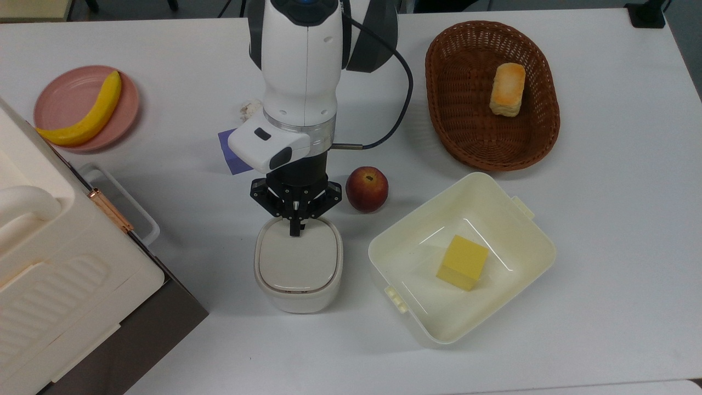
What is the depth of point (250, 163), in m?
0.542
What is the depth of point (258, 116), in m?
0.566
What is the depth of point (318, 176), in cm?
62.6
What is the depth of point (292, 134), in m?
0.547
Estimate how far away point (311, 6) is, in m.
0.472
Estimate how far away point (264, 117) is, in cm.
56.3
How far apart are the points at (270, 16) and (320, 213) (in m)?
0.297
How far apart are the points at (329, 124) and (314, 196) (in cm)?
13.6
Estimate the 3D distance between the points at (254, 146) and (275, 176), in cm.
8.4
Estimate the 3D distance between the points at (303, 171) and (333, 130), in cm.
6.5
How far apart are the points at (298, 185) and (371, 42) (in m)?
0.195
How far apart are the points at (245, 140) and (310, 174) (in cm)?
9.7
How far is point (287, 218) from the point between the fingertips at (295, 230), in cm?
4.4
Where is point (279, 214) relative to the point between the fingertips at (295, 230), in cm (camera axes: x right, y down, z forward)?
-1.8, -2.6, -4.4
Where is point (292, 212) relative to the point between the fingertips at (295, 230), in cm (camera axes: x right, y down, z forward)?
0.1, -2.9, -4.7
